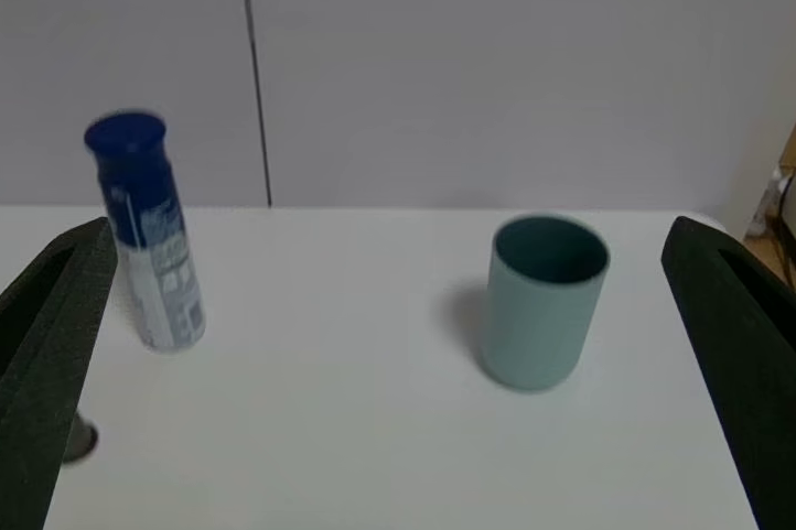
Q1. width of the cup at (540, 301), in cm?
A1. 6 cm.

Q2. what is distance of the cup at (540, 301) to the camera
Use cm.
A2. 42 cm.

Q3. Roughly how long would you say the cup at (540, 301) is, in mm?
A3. 118 mm.

